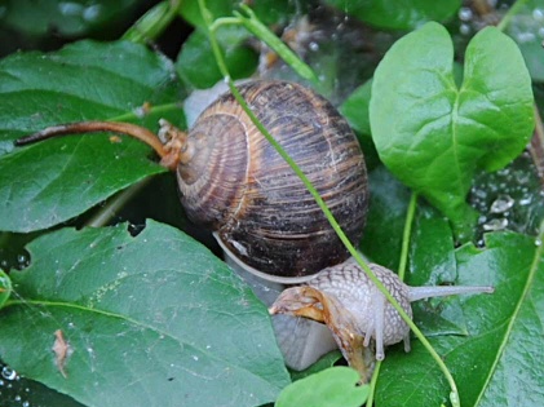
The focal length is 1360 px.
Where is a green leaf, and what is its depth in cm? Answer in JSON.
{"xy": [450, 114], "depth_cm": 24.0}
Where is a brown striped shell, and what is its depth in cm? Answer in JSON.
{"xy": [268, 184], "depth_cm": 24.3}
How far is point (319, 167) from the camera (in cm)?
24.3
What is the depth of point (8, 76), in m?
0.253
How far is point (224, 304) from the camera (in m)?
0.225
